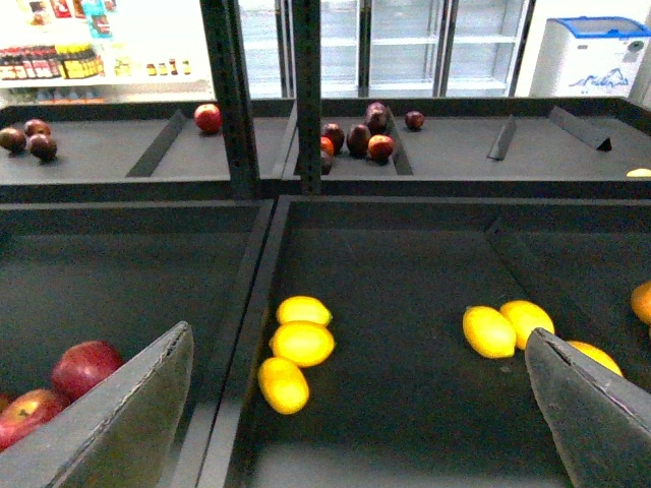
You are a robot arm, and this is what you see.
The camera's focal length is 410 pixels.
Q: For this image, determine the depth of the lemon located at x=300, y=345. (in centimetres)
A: approx. 57.1 centimetres
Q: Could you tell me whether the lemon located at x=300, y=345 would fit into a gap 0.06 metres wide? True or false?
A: false
